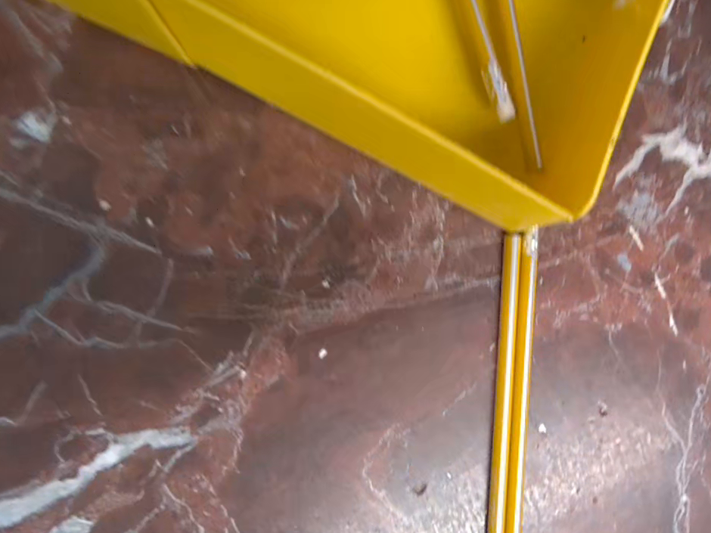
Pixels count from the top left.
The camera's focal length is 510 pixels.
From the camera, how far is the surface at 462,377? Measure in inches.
Close to 8.1 inches.
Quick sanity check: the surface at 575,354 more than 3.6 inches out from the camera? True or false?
True
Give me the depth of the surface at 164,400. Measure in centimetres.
Around 20.4 centimetres.
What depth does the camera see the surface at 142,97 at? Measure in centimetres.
The surface at 142,97 sits about 21.0 centimetres away.
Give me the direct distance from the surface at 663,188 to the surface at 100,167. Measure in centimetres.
Best guess: 22.6 centimetres.
